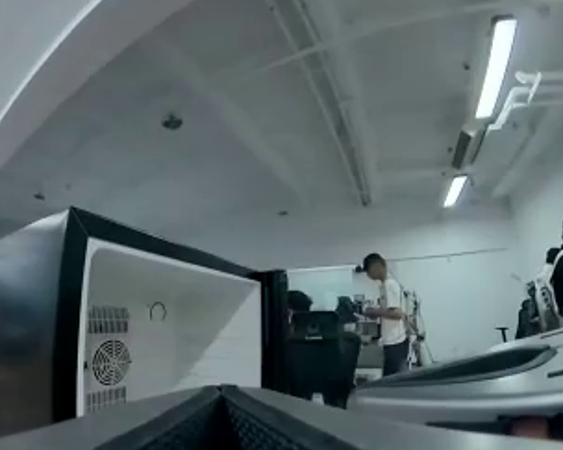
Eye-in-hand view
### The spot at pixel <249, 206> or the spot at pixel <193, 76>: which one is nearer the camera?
spot at pixel <193, 76>

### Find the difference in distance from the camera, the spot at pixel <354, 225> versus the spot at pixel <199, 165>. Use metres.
1.75

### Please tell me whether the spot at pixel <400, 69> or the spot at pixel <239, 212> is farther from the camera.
spot at pixel <239, 212>

